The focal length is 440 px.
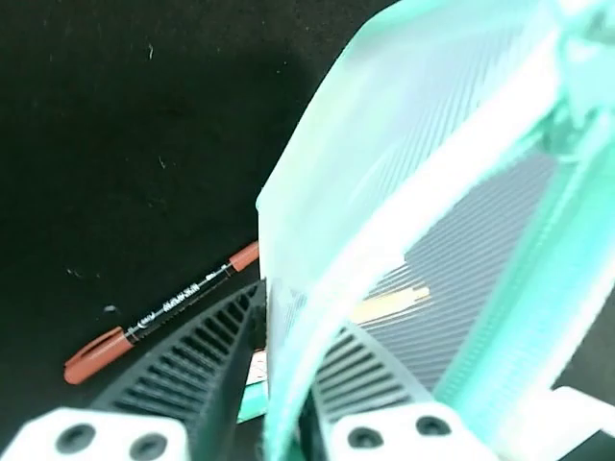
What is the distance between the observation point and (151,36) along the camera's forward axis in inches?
10.15

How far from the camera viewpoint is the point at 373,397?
86mm

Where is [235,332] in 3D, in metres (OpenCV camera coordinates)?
(-0.016, 0.027, 0.111)

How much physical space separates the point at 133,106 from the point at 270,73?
3.28 inches

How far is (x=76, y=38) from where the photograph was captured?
0.253 metres

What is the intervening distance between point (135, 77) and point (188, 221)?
0.294 feet

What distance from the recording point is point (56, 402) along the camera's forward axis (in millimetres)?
253

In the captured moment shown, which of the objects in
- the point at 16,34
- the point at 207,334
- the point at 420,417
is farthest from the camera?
the point at 16,34

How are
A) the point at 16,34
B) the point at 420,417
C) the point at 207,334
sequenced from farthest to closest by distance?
the point at 16,34 > the point at 207,334 > the point at 420,417

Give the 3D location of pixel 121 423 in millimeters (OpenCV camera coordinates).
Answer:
(-29, 33, 74)

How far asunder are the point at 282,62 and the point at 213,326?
199mm

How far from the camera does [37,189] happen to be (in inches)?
9.90

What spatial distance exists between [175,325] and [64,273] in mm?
69

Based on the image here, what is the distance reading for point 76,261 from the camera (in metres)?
0.253

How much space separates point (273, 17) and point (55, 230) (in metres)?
0.179

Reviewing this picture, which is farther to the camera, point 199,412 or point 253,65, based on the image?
point 253,65

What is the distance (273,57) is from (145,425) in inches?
9.27

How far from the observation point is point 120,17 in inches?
10.08

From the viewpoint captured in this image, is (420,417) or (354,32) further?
(354,32)

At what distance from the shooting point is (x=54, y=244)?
252 mm

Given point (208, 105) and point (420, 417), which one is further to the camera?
point (208, 105)

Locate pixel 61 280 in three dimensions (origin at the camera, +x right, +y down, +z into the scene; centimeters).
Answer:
(-13.6, 3.2, 25.3)

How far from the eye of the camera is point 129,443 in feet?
0.229
